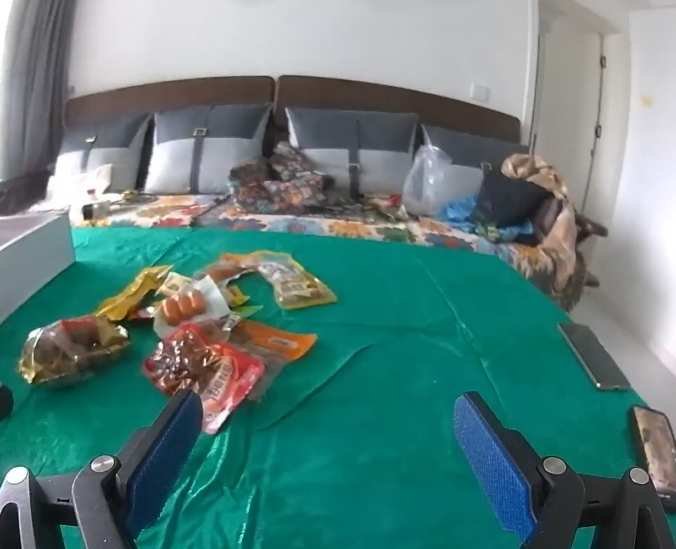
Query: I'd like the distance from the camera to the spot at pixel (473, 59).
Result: 1.451 m
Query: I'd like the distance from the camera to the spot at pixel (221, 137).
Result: 1.317 m
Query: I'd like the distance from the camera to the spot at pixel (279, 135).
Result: 1.446 m
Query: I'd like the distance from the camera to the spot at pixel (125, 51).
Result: 1.291 m
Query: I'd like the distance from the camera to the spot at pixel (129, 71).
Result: 1.334 m
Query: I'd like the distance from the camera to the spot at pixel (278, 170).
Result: 1.375 m
